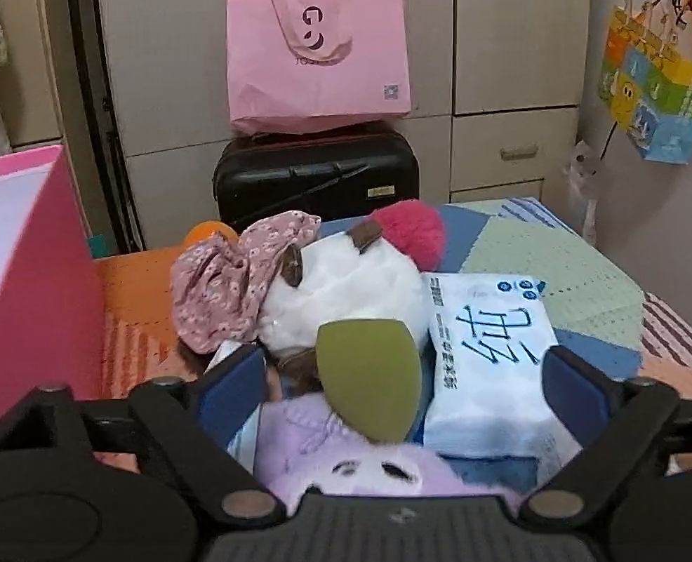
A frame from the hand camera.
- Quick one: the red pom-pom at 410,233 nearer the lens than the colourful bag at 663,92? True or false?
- true
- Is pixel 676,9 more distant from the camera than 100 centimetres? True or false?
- false
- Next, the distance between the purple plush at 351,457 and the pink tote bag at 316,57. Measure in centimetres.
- around 77.1 centimetres
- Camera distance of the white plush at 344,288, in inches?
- around 8.9 inches
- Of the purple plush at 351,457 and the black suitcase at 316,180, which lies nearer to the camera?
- the purple plush
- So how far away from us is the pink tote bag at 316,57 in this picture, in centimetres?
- around 81.6 centimetres
